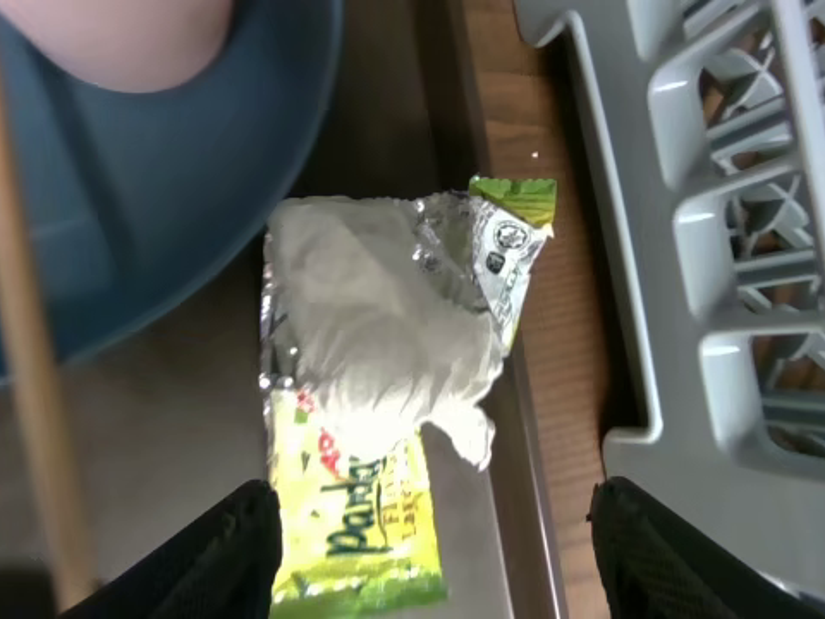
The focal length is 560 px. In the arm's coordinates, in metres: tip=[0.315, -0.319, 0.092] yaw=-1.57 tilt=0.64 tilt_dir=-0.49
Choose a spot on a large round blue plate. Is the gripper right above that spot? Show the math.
Large round blue plate: at (138, 191)
Spot straight below the gripper: (353, 453)
Gap right in the picture: about -0.062 m
Gap up in the picture: about 0.075 m
Picture right, in the arm's axes = (cos(yaw), sin(yaw)) = (cos(-1.57), sin(-1.57)) = (0.001, -1.000)
Picture up, in the arm's axes = (-sin(yaw), cos(yaw)) = (1.000, 0.001)
Move = gap right * picture right + gap up * picture up = -0.062 * (0.001, -1.000) + 0.075 * (1.000, 0.001) = (0.075, 0.062) m
Goal = tip + move = (0.315, -0.319) + (0.075, 0.062) = (0.390, -0.257) m
Length of the move = sqrt(0.075^2 + 0.062^2) = 0.097 m
Lined up (within 0.02 m)? 0.097 >= 0.02, so no
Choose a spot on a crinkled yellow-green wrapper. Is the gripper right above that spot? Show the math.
Crinkled yellow-green wrapper: at (351, 523)
Spot straight below the gripper: (353, 453)
Gap right in the picture: about 0.003 m
Gap up in the picture: about -0.024 m
Picture right, in the arm's axes = (cos(yaw), sin(yaw)) = (cos(-1.57), sin(-1.57)) = (0.001, -1.000)
Picture up, in the arm's axes = (-sin(yaw), cos(yaw)) = (1.000, 0.001)
Move = gap right * picture right + gap up * picture up = 0.003 * (0.001, -1.000) + (-0.024) * (1.000, 0.001) = (-0.024, -0.003) m
Goal = tip + move = (0.315, -0.319) + (-0.024, -0.003) = (0.291, -0.322) m
Length of the move = sqrt((-0.024)^2 + (-0.003)^2) = 0.024 m
Lined up (within 0.02 m)? 0.024 >= 0.02, so no
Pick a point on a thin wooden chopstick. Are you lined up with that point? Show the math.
Thin wooden chopstick: at (18, 327)
Spot straight below the gripper: (353, 453)
Gap right in the picture: about -0.075 m
Gap up in the picture: about 0.031 m
Picture right, in the arm's axes = (cos(yaw), sin(yaw)) = (cos(-1.57), sin(-1.57)) = (0.001, -1.000)
Picture up, in the arm's axes = (-sin(yaw), cos(yaw)) = (1.000, 0.001)
Move = gap right * picture right + gap up * picture up = -0.075 * (0.001, -1.000) + 0.031 * (1.000, 0.001) = (0.031, 0.075) m
Goal = tip + move = (0.315, -0.319) + (0.031, 0.075) = (0.346, -0.244) m
Length of the move = sqrt(0.031^2 + 0.075^2) = 0.081 m
Lined up (within 0.02 m)? 0.081 >= 0.02, so no
